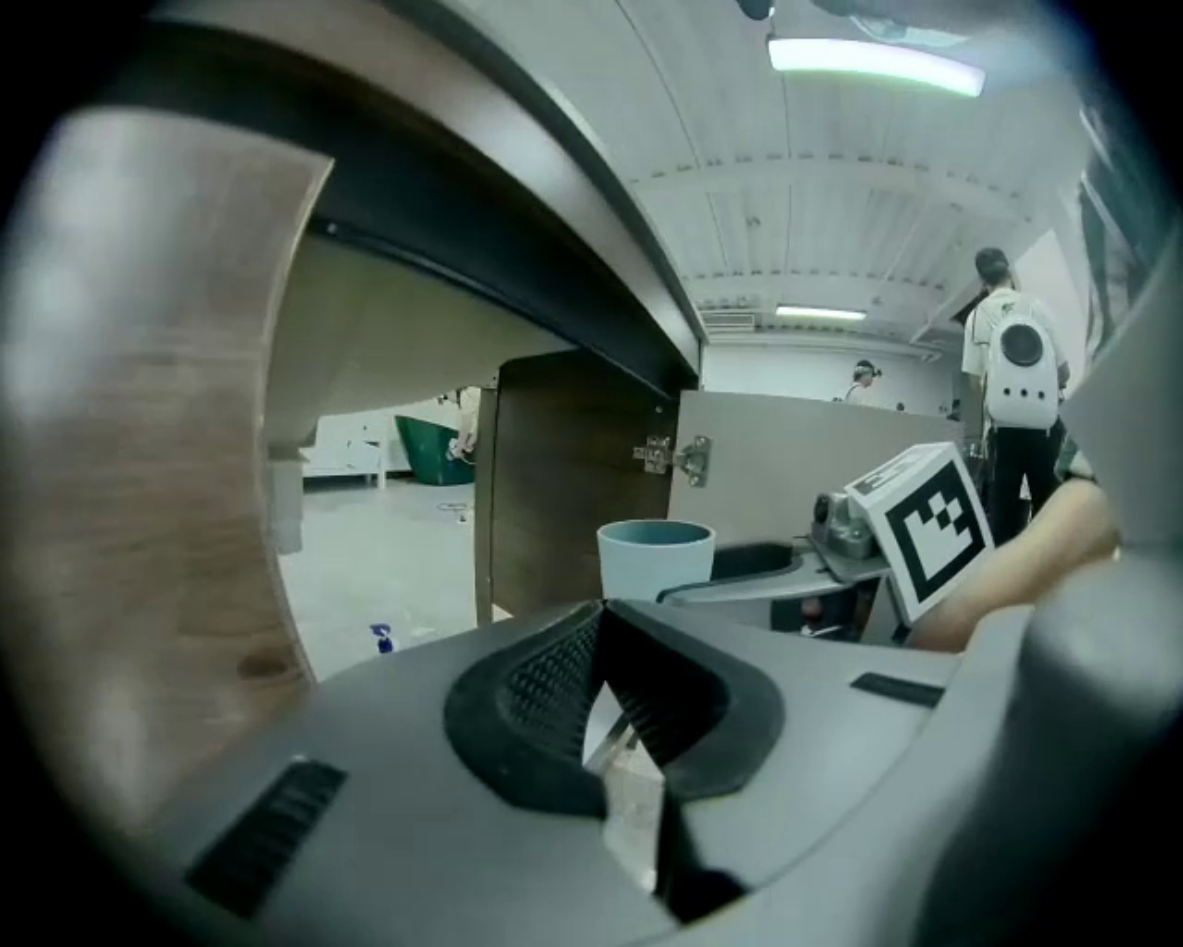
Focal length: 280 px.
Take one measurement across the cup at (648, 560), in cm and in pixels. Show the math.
Real span: about 7.1 cm
Edges: (601, 560), (712, 560)
Span in pixels = 712 - 601 = 111 px
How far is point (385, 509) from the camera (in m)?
1.699
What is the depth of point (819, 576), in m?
0.120
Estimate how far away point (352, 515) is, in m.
1.467
